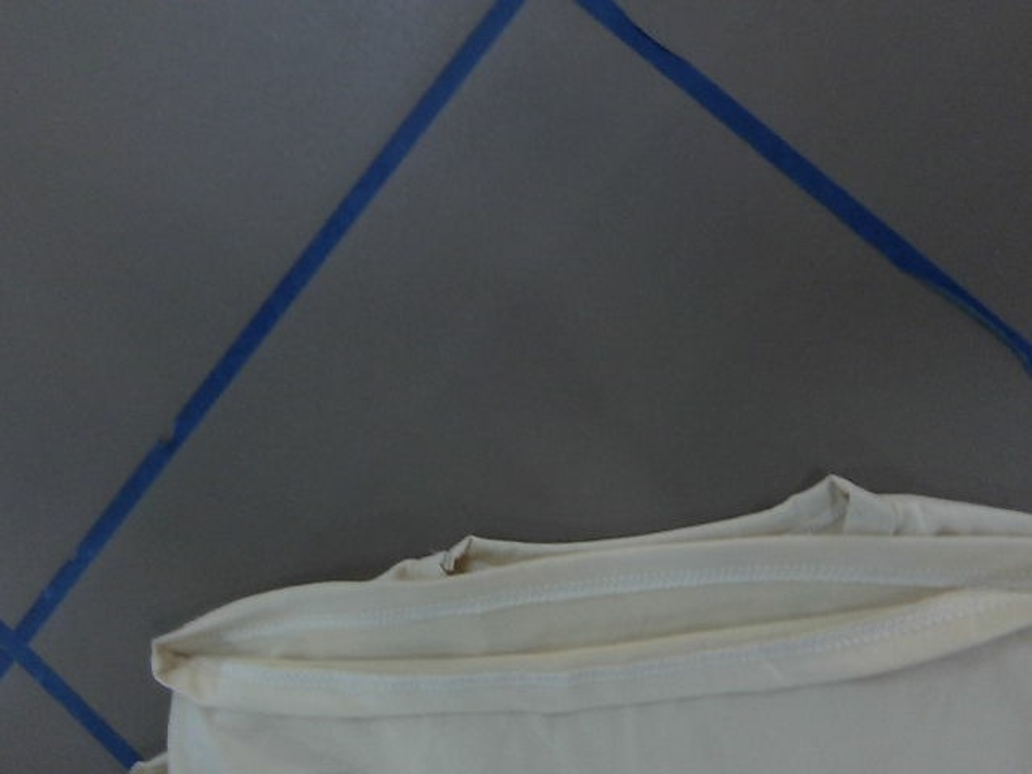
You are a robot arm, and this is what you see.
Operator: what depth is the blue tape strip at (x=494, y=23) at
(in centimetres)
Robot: Approximately 31.4 cm.
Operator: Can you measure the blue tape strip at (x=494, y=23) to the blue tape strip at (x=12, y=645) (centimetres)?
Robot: That's roughly 36.3 cm.
